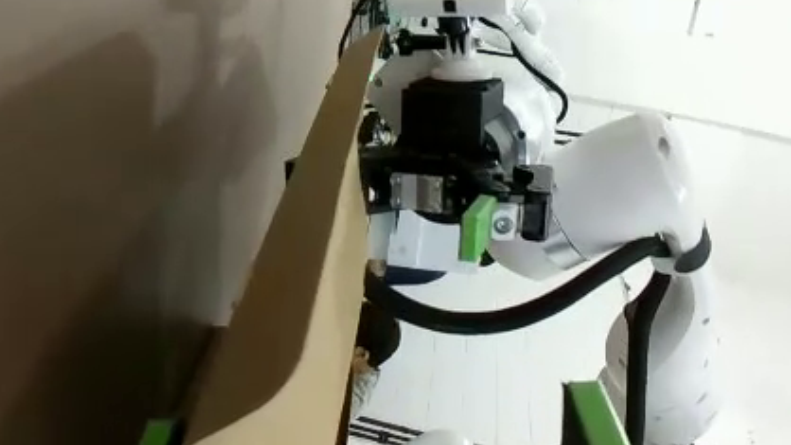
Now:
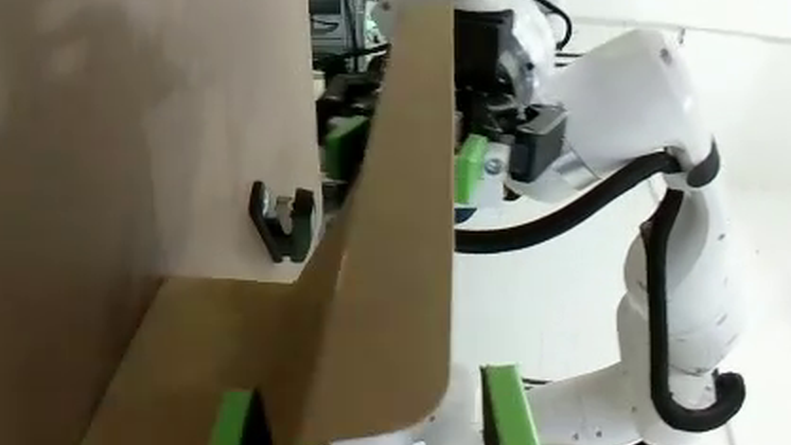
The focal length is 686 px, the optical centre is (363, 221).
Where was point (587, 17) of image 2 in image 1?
[584, 97]
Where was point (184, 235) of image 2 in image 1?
[229, 284]
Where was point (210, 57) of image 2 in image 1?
[272, 107]
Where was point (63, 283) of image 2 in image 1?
[138, 327]
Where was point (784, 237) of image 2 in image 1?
[749, 329]
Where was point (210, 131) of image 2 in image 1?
[262, 181]
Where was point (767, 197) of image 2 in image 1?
[736, 289]
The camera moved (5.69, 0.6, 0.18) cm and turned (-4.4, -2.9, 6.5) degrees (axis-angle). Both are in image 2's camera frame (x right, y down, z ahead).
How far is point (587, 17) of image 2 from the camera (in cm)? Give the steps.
In image 1: (584, 97)
Lens distortion: too large to triangulate
Depth ≈ 388.2 cm
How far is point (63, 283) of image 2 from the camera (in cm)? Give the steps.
In image 1: (138, 327)
Lens distortion: too large to triangulate
Depth ≈ 28.7 cm
